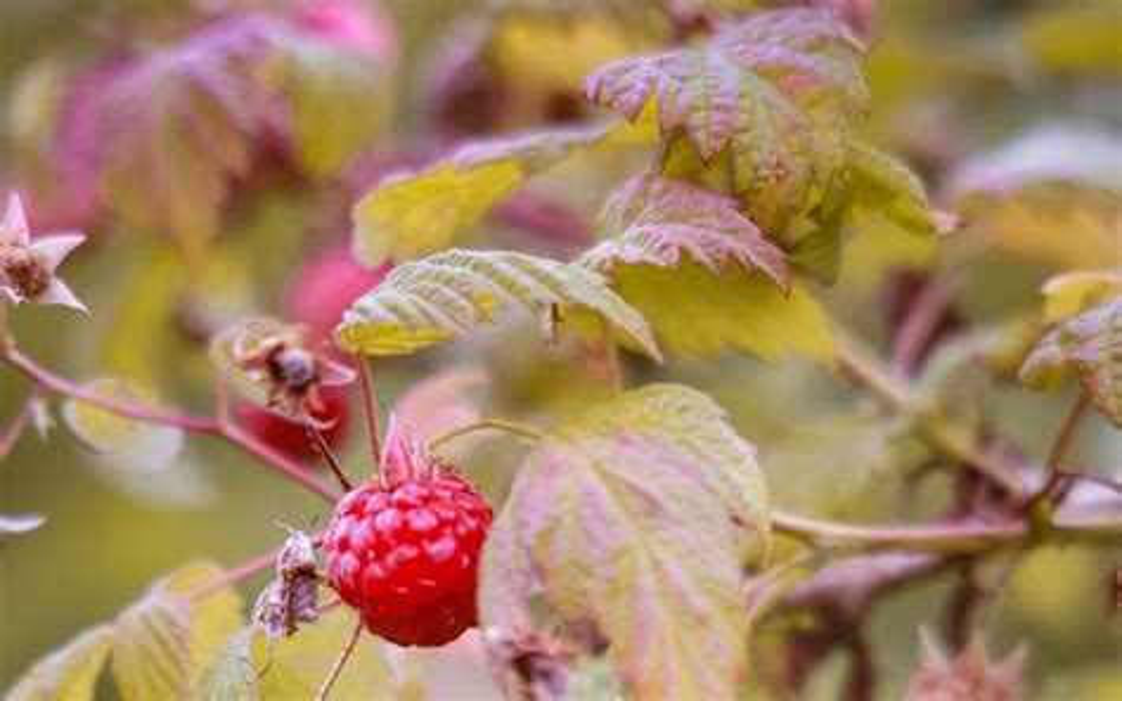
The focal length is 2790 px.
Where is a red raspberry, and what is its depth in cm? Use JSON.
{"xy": [410, 555], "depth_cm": 30.7}
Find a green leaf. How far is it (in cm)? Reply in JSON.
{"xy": [476, 299], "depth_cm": 30.6}
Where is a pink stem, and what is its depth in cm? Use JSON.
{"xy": [370, 406], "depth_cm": 31.3}
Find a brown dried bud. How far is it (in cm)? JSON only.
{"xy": [280, 365], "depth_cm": 31.1}
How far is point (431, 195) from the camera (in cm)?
36.2
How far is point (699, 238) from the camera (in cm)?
31.6
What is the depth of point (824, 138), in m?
0.33
